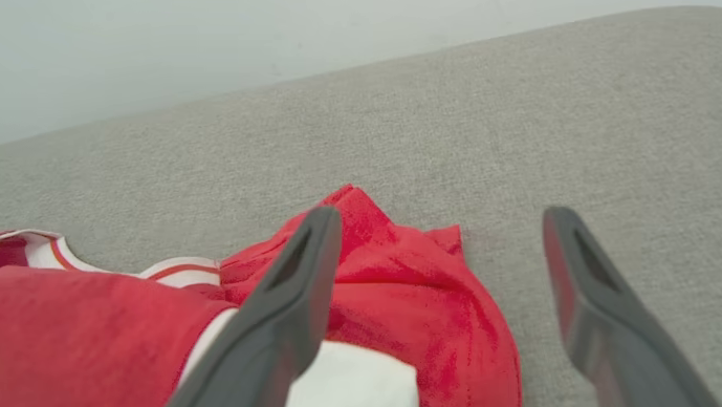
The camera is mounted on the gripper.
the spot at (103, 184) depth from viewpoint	37.5 cm
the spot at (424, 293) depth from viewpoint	19.8 cm
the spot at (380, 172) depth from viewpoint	30.4 cm
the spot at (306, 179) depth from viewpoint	31.5 cm
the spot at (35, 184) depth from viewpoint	40.2 cm
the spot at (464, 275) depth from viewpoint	19.4 cm
